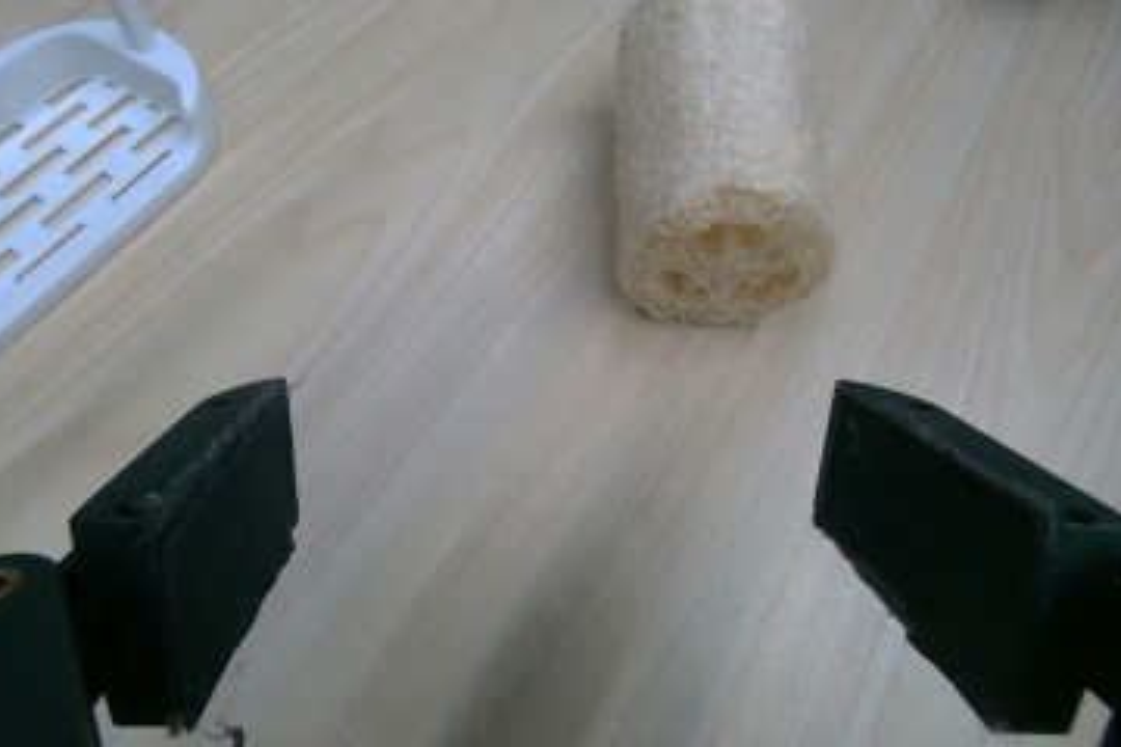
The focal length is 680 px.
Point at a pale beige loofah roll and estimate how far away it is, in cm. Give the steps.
Position in the image: (723, 250)
Opposite edges: (618, 161), (820, 161)
Size in pixels = 820 - 618 = 202 px
Real size ≈ 4.4 cm
Distance = focal length · real size / size in pixels = 680 · 4.4 / 202 = 14.8 cm
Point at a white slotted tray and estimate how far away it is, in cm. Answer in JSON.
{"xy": [1, 185], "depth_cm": 18.5}
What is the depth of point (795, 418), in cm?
16.3
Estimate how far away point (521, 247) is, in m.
0.184
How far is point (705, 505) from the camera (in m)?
0.152
